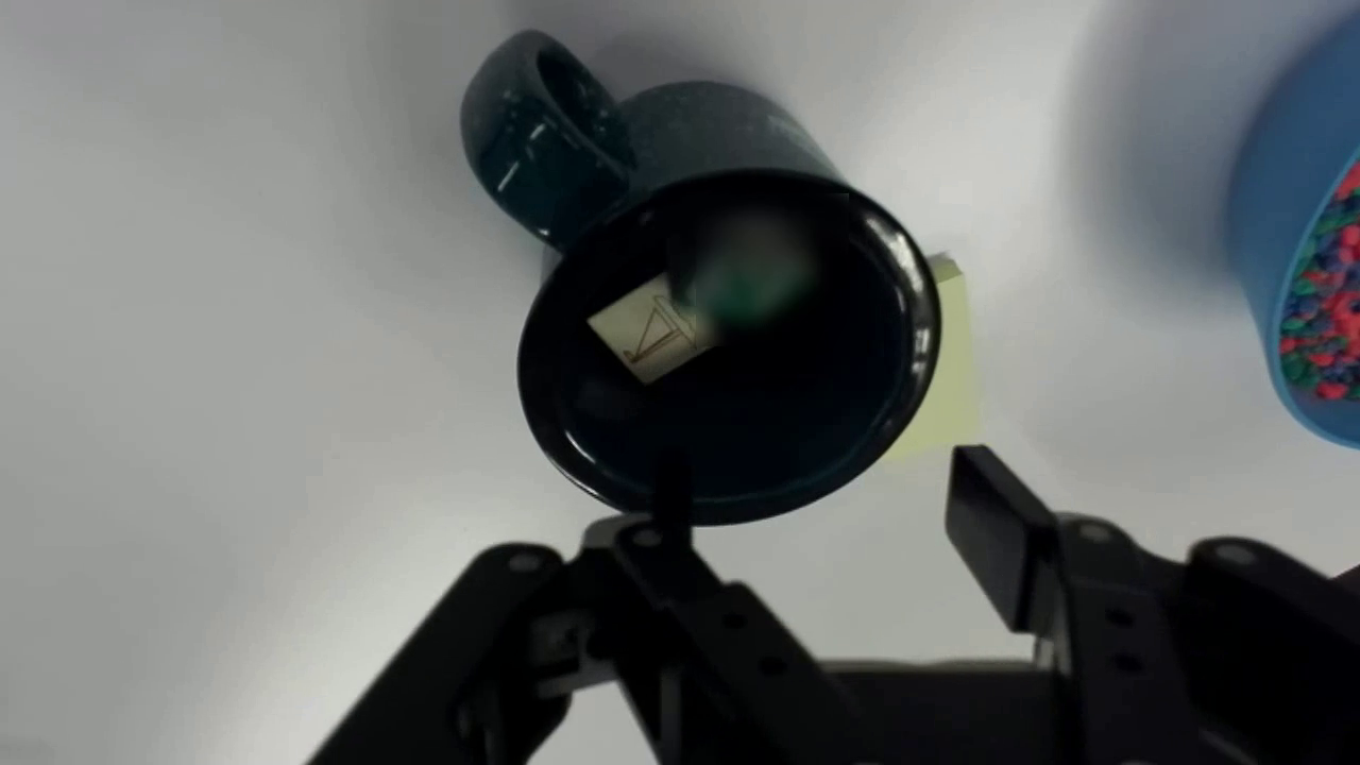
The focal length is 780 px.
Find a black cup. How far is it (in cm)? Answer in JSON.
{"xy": [764, 425], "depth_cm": 22.9}
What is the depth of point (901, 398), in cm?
20.0
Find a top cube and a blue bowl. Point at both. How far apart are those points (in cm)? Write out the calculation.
Top cube: pixel (645, 333), depth ≈ 23.6 cm
Blue bowl: pixel (1270, 217), depth ≈ 24.7 cm
Gap across the image ≈ 20.1 cm
Depth gap = 24.7 − 23.6 = 1.1 cm
Distance = √(gap across the image² + depth gap²) = √(20.1² + 1.1²) = 20.1 cm
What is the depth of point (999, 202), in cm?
28.0
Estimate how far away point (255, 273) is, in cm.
26.2
